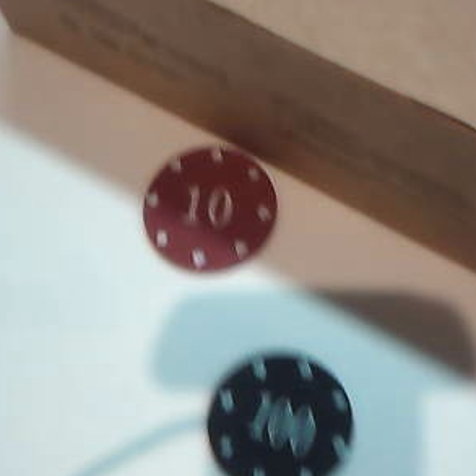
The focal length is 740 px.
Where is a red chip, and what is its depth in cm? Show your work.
Position in the image: (208, 208)
Opposite edges: (143, 208), (275, 208)
Span in the image = 275 - 143 = 132 px
True span ~ 3.8 cm
Depth = focal length * true span / span in the image = 740 * 3.8 / 132 = 21.3 cm
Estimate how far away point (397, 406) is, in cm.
19.6
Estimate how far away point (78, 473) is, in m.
0.199
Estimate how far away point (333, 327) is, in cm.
20.2
